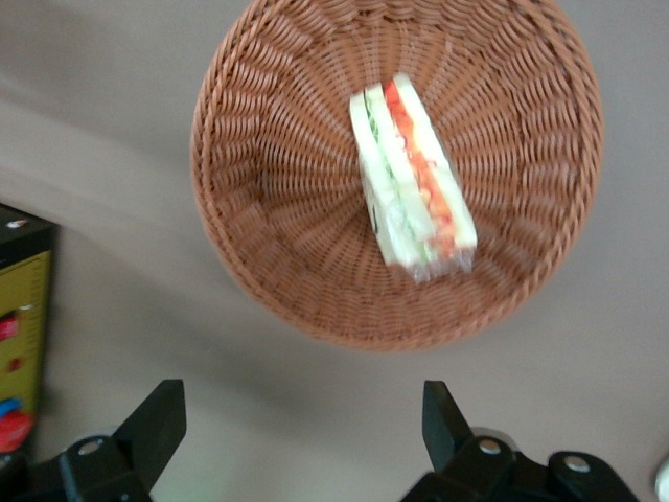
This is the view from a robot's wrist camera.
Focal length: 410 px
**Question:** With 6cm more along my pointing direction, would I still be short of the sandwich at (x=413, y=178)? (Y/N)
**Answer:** Y

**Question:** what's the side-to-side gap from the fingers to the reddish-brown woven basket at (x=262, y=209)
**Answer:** Something like 5cm to the left.

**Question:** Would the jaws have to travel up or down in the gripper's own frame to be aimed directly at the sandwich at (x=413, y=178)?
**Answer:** Move the gripper up.

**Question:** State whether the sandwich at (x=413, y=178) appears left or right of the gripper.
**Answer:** It's right for the sandwich at (x=413, y=178).

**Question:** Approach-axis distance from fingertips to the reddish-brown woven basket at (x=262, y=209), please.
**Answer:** Something like 20cm.

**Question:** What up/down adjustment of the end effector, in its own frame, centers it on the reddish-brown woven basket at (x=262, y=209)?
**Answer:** Shift 6cm up.

